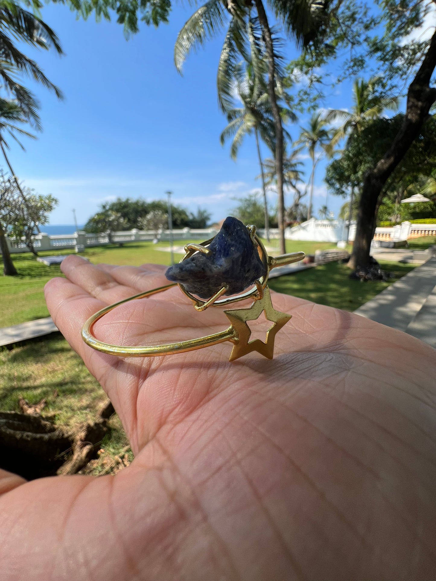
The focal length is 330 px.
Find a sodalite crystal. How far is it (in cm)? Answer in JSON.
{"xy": [221, 263], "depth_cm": 7.7}
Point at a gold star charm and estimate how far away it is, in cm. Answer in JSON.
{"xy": [246, 331], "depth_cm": 8.2}
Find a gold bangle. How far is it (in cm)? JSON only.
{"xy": [200, 304], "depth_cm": 8.3}
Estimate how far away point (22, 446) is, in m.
0.103
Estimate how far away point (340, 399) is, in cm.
6.9
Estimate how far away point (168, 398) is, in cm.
7.4
